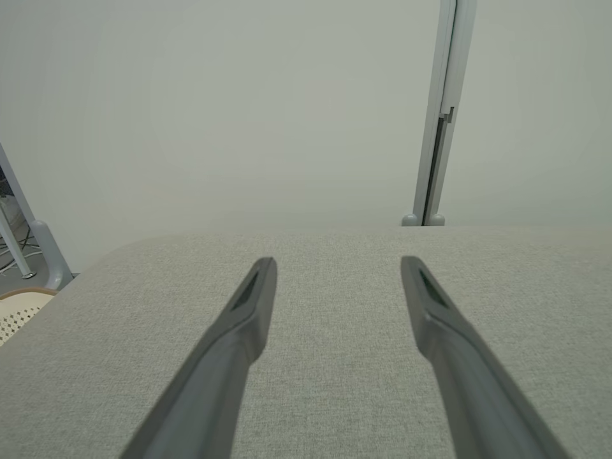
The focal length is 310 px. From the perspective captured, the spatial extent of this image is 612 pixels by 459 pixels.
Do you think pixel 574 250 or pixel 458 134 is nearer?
pixel 574 250

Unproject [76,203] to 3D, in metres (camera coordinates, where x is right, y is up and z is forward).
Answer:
(-0.583, 0.065, 0.866)

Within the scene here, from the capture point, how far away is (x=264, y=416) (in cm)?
22.2

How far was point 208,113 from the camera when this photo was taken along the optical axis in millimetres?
735

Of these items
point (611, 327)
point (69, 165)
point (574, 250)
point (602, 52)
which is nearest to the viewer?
point (611, 327)

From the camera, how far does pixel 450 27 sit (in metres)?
0.616

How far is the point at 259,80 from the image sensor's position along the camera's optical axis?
696mm

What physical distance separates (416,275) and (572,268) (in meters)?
0.387

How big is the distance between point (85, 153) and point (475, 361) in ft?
3.101

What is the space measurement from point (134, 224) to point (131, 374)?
70.0cm

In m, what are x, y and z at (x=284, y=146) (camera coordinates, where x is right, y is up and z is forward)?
(-0.050, 0.196, 0.758)

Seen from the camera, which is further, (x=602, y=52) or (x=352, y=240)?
(x=602, y=52)

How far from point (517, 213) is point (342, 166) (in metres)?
0.501

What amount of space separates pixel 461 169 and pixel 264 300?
0.790m

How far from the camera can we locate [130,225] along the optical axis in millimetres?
888

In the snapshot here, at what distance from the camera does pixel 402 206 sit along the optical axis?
0.809 meters

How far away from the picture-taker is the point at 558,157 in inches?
27.85

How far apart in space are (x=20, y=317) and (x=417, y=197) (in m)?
1.006

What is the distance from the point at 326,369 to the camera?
0.249m

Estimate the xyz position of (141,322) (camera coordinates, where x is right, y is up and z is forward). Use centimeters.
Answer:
(-16.0, -9.2, 32.3)

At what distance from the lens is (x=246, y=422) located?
8.56 inches

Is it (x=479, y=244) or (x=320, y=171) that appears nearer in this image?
(x=479, y=244)

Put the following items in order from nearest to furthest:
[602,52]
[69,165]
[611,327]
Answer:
[611,327], [602,52], [69,165]
